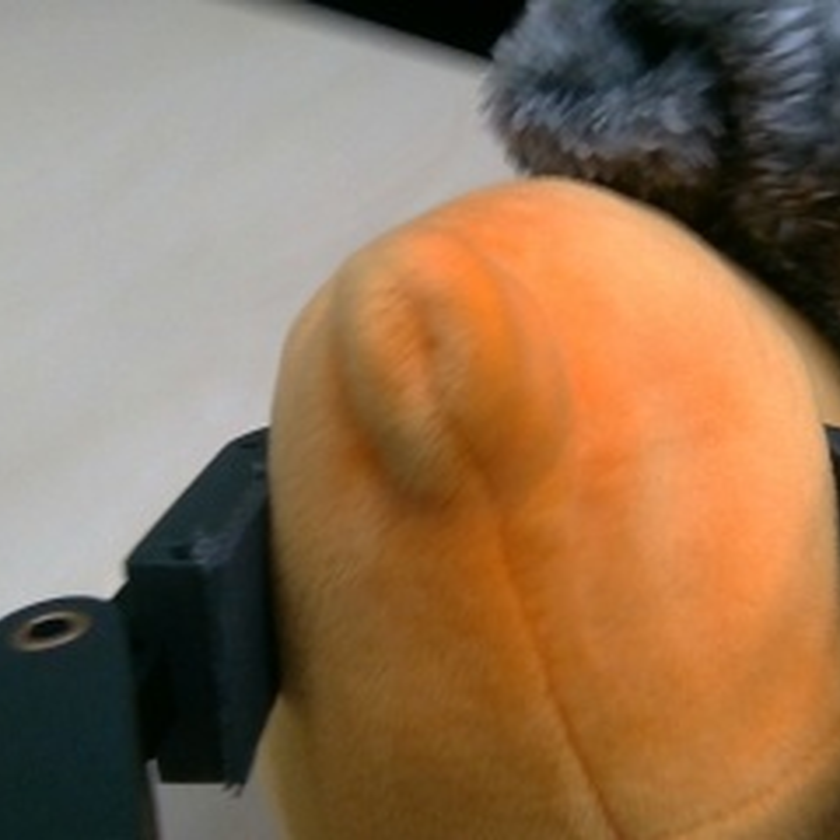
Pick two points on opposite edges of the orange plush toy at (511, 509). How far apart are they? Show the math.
Physical size: about 6.0 cm
Edges: (274, 509), (834, 509)
Apparent size = 834 - 274 = 560 px
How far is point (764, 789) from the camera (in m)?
0.068
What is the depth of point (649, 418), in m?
0.075
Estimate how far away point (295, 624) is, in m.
0.079
